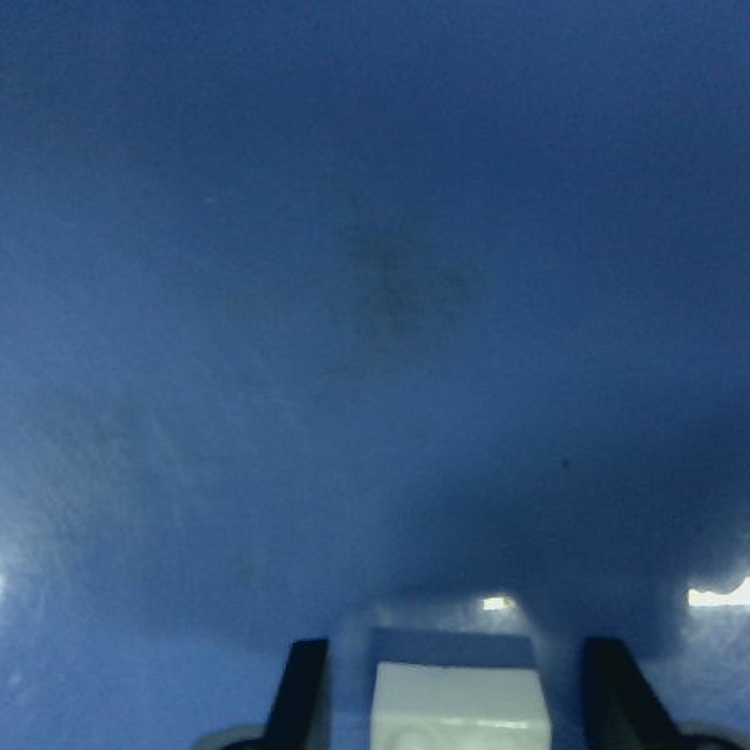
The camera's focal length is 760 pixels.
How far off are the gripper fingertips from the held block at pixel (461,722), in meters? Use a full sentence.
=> Right now, the held block at pixel (461,722) is 0.025 m from the gripper tips.
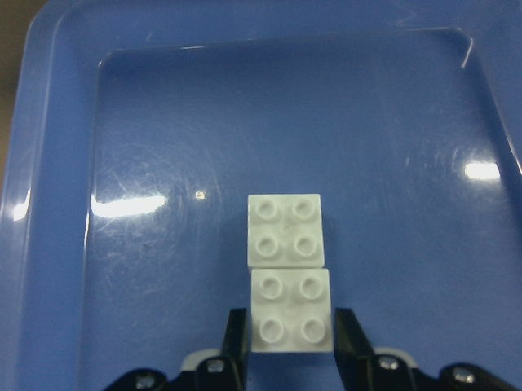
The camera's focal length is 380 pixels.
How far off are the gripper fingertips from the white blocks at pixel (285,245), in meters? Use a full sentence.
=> Right now, the white blocks at pixel (285,245) is 0.038 m from the gripper tips.
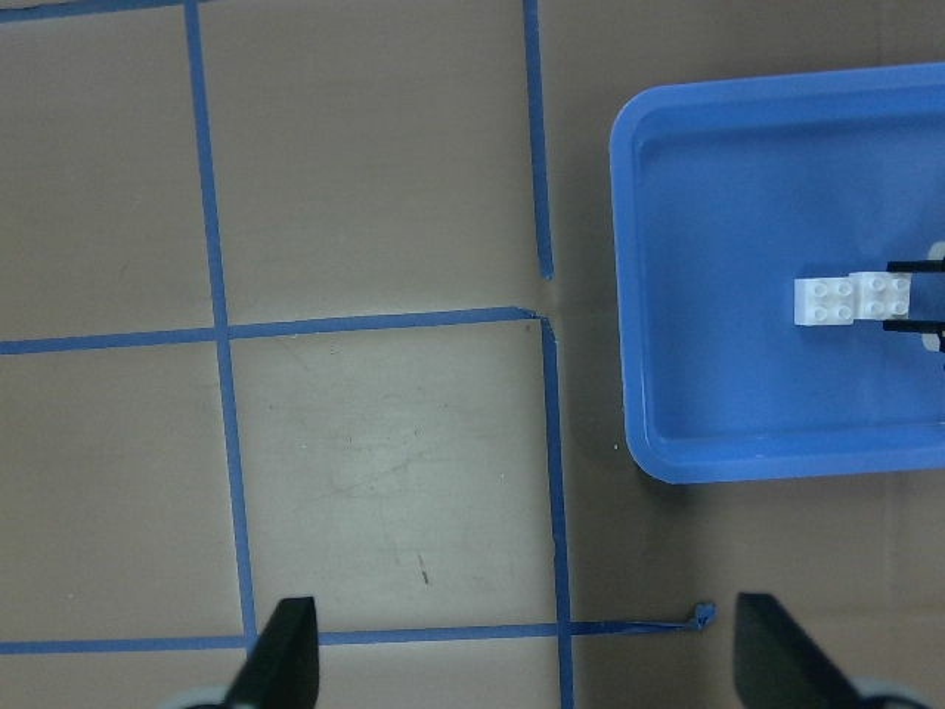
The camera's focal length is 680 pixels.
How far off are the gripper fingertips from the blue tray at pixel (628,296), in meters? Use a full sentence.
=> Right now, the blue tray at pixel (628,296) is 0.328 m from the gripper tips.
